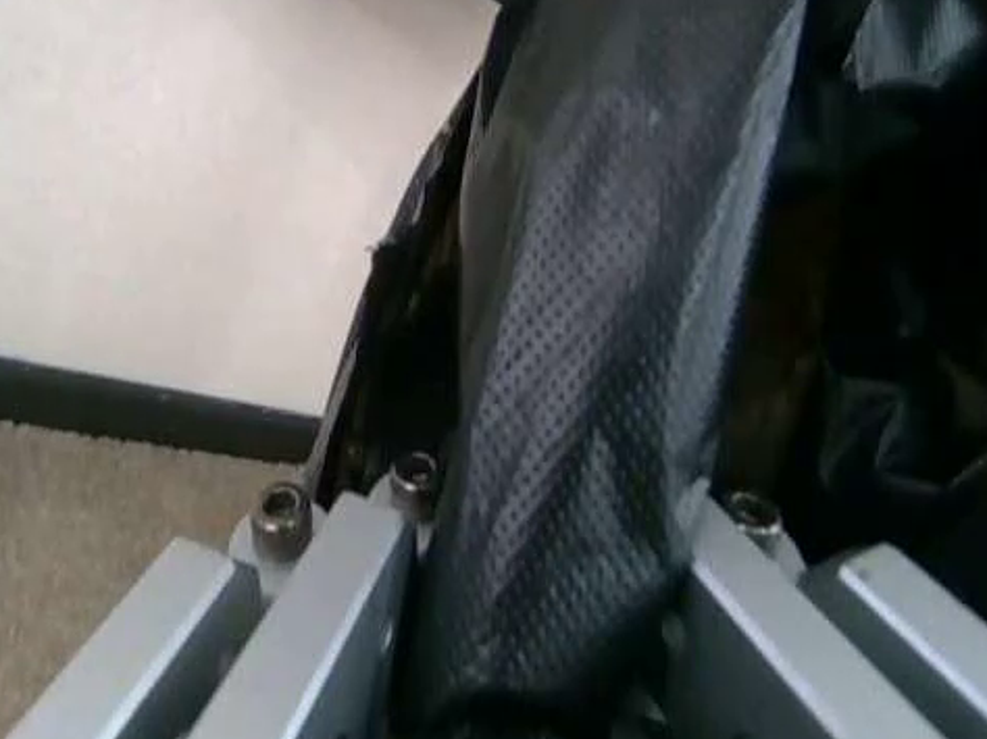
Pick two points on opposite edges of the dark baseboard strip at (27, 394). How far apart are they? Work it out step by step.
Actual size ≈ 4.0 cm
Edge pixels: (24, 421), (32, 366)
Apparent size = sqrt((32 - 24)^2 + (421 - 366)^2) = 56 px
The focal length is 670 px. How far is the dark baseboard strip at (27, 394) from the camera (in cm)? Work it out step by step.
Distance = focal length * actual size / apparent size = 670 * 4.0 / 56 = 47.9 cm
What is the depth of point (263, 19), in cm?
39.9
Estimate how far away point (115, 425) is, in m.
0.564
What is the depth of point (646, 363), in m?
0.075
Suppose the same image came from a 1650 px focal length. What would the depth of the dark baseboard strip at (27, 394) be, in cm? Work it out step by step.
Distance = focal length * actual size / apparent size = 1650 * 4.0 / 56 = 117.9 cm
